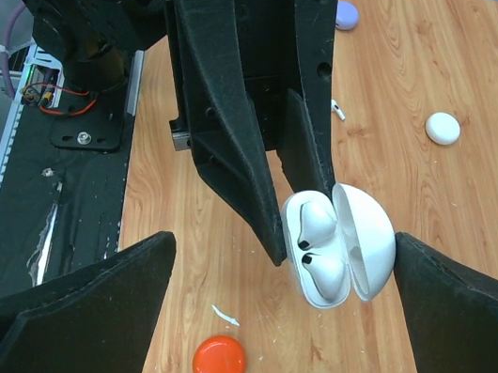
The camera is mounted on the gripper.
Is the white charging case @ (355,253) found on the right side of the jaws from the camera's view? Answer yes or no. yes
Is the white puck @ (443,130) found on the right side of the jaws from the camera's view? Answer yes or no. yes
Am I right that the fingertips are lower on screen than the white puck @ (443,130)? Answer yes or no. Yes.
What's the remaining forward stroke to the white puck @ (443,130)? About 31.8 cm along the axis.
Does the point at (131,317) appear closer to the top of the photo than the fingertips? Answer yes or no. No.
